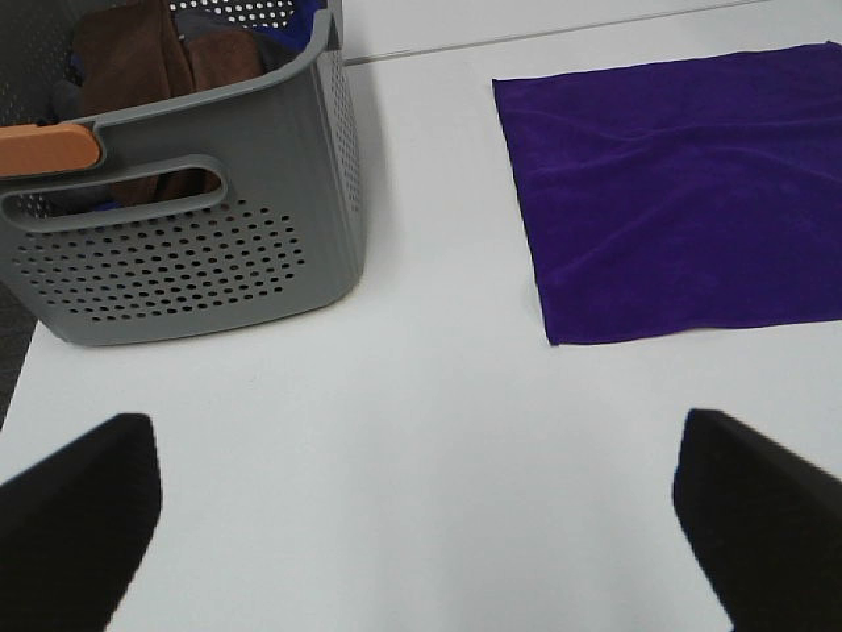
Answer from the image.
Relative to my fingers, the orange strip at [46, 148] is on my left.
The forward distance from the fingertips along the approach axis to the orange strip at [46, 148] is 22.9 centimetres.
